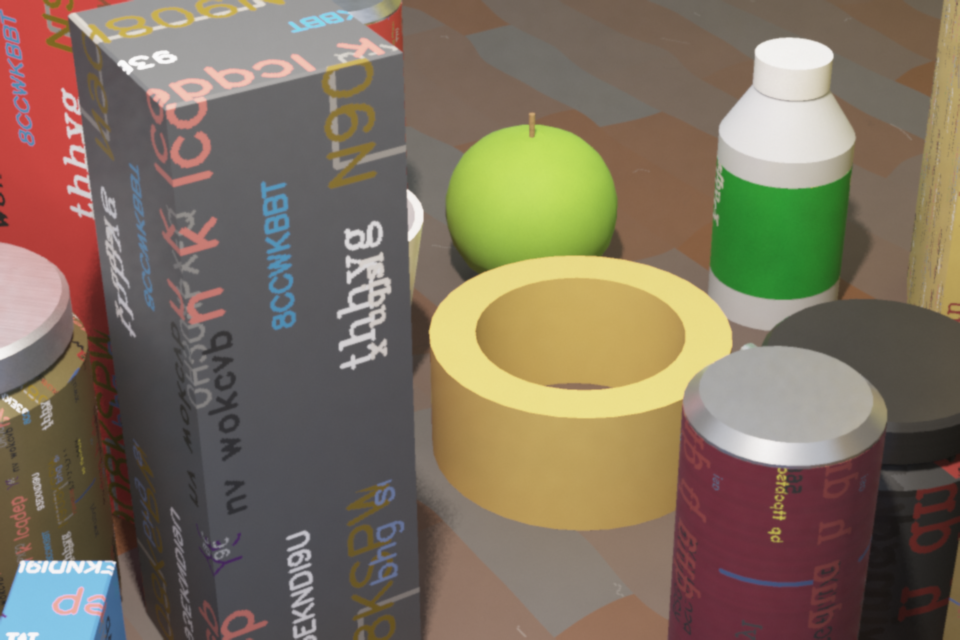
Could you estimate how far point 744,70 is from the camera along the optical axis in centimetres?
97.7

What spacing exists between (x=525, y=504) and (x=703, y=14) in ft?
1.541

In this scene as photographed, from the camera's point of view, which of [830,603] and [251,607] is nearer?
[830,603]

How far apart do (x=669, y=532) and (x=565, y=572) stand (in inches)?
1.69

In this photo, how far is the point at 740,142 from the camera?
728mm

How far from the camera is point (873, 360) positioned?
54.4 centimetres

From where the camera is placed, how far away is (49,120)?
58.0 centimetres

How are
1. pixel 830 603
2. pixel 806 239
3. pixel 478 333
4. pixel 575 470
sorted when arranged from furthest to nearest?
1. pixel 806 239
2. pixel 478 333
3. pixel 575 470
4. pixel 830 603

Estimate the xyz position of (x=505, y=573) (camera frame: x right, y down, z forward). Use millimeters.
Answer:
(9, 86, 631)

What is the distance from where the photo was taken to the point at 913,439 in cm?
51.8

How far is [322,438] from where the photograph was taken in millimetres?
526

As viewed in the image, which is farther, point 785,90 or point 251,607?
point 785,90

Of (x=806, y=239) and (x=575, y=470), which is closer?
(x=575, y=470)

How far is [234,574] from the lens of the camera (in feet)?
1.749

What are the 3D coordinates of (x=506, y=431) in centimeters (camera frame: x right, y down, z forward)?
(0.9, 3.8, 63.7)

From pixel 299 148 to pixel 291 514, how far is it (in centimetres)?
11.5

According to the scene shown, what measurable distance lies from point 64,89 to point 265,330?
0.123m

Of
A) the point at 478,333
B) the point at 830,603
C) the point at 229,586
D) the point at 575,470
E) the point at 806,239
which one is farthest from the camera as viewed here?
the point at 806,239

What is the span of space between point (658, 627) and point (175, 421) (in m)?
0.183

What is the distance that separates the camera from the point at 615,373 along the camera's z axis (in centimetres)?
72.2

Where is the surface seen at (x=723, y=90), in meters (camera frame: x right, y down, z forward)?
(0.125, -0.118, 0.956)

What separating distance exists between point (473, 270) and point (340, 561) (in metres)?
0.270

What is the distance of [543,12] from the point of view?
1045 millimetres
